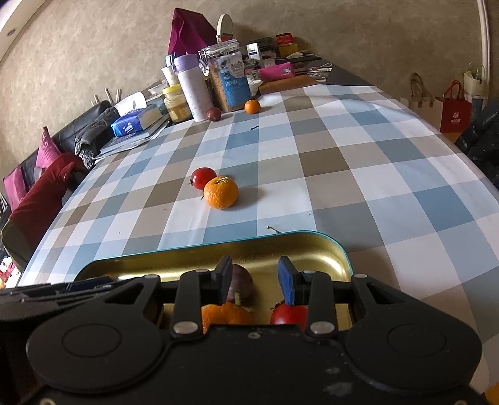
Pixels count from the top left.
If this shot were displayed unmirrored, unlike a selfie preview, is the bottle at (191,78) on the right or left of the red tomato at (284,314)?
=> Left.
If the camera faces along -z, as in OpenGL, which would have the larger z coordinate, the red tomato at (284,314) or the bottle at (191,78)?
=> The red tomato.
If the red tomato at (284,314) and the bottle at (191,78) swapped places, which way would the bottle at (191,78) have to move across the image, left or right?
=> Right.
Would an on-camera flash light the red tomato at (284,314) less strongly than the orange at (220,192)?
=> No.
Which has less clearance from the photo's top edge, the bottle at (191,78) or the orange at (220,192)?
=> The bottle.
